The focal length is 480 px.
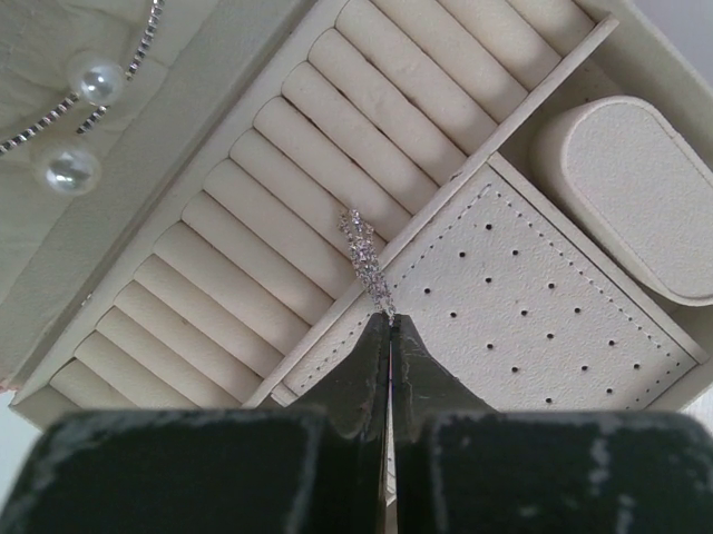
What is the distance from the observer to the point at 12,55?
10.6cm

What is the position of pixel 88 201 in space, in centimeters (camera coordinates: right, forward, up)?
(-8.4, 15.8, 2.1)

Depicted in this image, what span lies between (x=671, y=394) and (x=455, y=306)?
0.077m

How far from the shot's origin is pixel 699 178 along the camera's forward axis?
127mm

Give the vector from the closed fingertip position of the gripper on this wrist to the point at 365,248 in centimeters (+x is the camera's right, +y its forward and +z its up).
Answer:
(-0.8, 0.5, 2.4)

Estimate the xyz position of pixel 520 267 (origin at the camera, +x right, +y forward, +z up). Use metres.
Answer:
(0.053, 0.150, 0.000)

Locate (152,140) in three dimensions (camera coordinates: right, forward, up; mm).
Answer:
(-62, 150, 38)

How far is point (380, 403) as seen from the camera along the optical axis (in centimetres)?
8.2

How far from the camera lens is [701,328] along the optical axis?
148 mm

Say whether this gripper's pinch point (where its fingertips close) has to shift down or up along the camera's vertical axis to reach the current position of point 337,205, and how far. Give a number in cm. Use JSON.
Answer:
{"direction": "up", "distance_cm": 3.9}

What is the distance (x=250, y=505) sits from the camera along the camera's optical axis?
31 millimetres

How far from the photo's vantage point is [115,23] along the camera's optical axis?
112mm

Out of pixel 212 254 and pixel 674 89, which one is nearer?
pixel 674 89

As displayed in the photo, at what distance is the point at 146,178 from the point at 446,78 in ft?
0.321

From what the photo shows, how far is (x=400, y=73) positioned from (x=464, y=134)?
27 millimetres

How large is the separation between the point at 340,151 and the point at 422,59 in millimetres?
38

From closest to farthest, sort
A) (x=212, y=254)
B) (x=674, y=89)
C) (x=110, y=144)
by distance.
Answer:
(x=674, y=89) → (x=110, y=144) → (x=212, y=254)

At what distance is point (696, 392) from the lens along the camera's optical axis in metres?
0.142

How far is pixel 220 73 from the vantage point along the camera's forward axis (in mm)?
143

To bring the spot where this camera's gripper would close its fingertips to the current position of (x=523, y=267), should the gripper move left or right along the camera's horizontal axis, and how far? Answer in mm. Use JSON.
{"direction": "right", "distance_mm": 42}

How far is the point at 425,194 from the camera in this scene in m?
0.155

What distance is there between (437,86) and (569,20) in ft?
0.140

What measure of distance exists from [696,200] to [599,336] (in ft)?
0.165

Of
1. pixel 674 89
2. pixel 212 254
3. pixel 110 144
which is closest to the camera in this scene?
pixel 674 89

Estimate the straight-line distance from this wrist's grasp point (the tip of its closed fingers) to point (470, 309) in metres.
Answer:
0.028

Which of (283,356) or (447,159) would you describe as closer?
(447,159)
